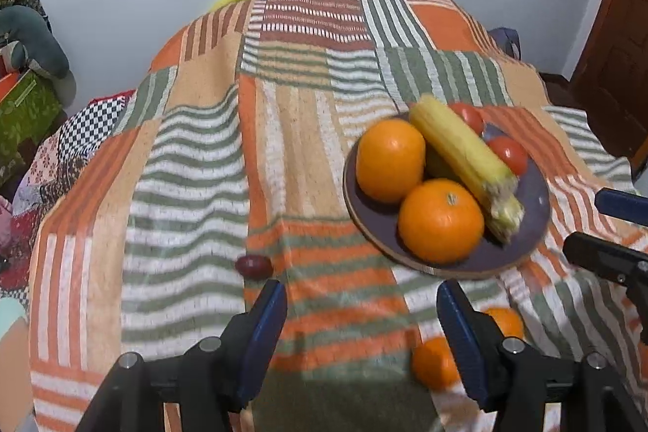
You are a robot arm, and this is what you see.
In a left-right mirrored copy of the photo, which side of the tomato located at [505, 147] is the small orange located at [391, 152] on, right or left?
right
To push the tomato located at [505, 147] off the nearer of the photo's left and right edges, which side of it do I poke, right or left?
left
